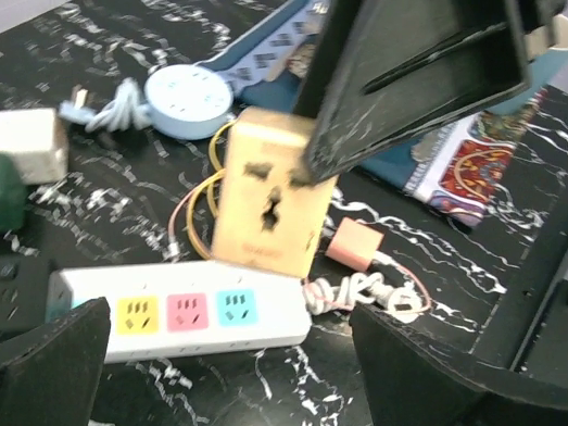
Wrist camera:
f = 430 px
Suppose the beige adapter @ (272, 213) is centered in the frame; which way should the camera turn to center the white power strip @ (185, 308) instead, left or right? left
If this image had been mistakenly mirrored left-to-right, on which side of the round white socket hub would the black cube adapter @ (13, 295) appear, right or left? right
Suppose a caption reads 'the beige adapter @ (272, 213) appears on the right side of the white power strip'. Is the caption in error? no
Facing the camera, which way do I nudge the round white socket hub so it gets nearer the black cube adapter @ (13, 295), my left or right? right
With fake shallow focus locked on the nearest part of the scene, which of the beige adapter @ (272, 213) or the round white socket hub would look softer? the round white socket hub
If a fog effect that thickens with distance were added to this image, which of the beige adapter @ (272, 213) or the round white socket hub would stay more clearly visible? the beige adapter
